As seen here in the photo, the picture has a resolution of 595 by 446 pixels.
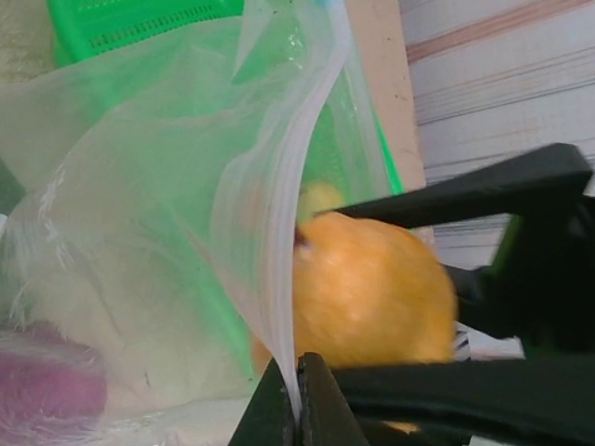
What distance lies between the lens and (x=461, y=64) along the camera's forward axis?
0.762 metres

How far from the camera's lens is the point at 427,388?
97mm

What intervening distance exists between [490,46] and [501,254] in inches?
26.69

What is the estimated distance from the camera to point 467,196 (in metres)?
0.134

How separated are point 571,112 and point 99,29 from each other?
0.612 m

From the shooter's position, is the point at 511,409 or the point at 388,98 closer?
the point at 511,409

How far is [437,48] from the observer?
2.565ft

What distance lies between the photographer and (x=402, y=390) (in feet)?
0.322

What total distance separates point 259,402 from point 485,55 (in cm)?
77.4

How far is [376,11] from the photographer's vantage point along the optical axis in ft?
2.282

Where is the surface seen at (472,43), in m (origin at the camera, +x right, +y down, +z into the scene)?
(0.270, -0.277, 0.746)

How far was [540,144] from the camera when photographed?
70.5 centimetres

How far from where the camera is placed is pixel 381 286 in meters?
0.122

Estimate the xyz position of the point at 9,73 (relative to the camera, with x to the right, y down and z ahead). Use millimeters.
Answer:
(-204, -106, 335)

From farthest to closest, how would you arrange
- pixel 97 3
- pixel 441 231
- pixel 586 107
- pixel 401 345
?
pixel 441 231, pixel 586 107, pixel 97 3, pixel 401 345

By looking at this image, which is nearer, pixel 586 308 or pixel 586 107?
pixel 586 308

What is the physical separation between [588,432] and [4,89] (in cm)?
37.3
